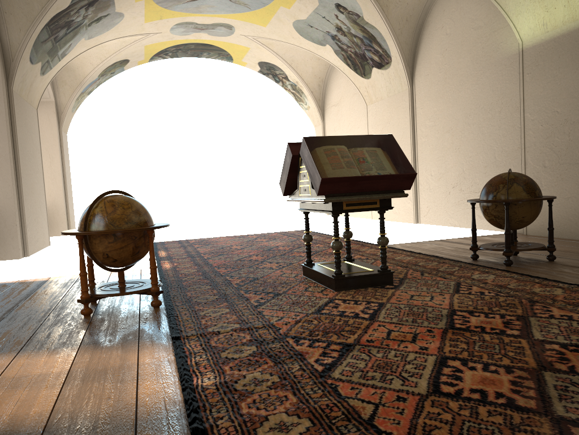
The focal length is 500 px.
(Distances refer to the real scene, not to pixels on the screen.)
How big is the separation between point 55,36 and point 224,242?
7223 mm

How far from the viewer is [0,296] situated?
7.40 meters

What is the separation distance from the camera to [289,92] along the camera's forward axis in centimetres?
2389

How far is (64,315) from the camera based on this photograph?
5.93 m

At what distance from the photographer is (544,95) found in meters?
10.4

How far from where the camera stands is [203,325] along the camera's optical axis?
16.3 feet

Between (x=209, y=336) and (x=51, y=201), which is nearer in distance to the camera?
(x=209, y=336)

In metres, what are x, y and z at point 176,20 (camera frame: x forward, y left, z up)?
(17.61, 3.98, 7.25)

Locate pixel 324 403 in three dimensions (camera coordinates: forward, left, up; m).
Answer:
(3.03, -0.21, -1.06)

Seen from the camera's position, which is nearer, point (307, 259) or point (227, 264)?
point (307, 259)

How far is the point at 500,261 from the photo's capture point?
25.7 feet

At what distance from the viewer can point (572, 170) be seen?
9.86 meters

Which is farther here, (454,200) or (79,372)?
(454,200)

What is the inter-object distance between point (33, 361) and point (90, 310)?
1.53 m

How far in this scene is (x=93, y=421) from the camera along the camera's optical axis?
3.04m

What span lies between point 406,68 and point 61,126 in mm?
13467

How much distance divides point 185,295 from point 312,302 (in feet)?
5.95

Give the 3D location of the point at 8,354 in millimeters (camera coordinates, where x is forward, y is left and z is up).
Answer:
(4494, 2521, -1139)

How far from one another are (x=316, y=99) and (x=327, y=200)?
57.3 ft

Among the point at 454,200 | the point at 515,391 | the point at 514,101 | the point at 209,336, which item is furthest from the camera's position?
the point at 454,200

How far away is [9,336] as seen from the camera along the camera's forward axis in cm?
511

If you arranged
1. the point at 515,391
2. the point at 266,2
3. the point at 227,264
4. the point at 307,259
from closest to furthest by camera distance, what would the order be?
1. the point at 515,391
2. the point at 307,259
3. the point at 227,264
4. the point at 266,2

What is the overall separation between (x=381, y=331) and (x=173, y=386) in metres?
1.89
